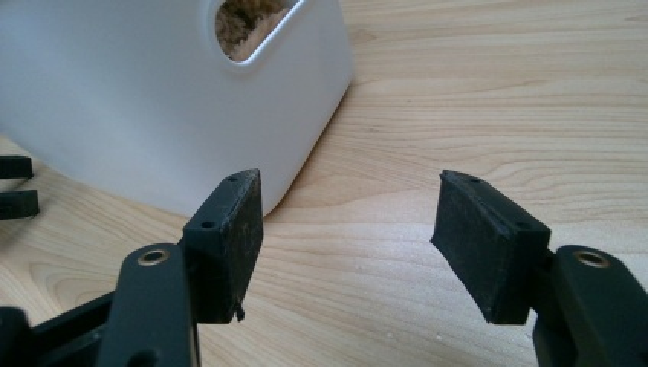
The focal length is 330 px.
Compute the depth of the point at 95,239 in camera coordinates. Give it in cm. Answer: 24.6 centimetres.
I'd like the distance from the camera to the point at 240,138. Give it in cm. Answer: 15.9 centimetres.
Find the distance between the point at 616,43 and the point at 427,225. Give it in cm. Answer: 17.1 centimetres.
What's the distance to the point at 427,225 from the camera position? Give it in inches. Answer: 6.6 inches.
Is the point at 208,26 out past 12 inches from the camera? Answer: No.
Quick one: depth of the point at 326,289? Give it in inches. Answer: 6.5 inches.
